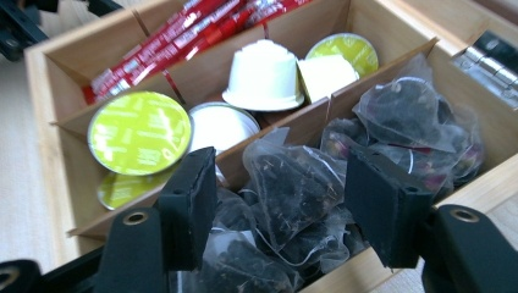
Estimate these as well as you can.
**Question:** After exchanging the two side halves of this picture, would the right half contain the lid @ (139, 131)?
Options: yes | no
**Answer:** yes

**Question:** In a selfie-style mirrored version of this photo, is the box @ (408, 27) on the left side?
Options: yes | no
**Answer:** yes

**Question:** To drag the cup away from the lid, should I pull it leftward in the picture?
Options: yes | no
**Answer:** no

**Question:** If this image were projected onto a see-through screen, is the box @ (408, 27) on the left or right for viewers on the projector's side?
Options: left | right
**Answer:** right

